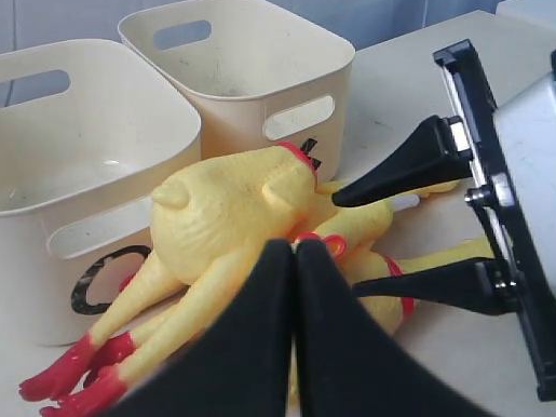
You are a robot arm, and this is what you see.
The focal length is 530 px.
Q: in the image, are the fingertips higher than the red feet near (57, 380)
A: yes
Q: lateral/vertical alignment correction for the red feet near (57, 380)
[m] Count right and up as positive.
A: -0.131, -0.162
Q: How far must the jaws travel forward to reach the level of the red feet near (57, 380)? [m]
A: 0.131
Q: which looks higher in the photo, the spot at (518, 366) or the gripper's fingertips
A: the gripper's fingertips
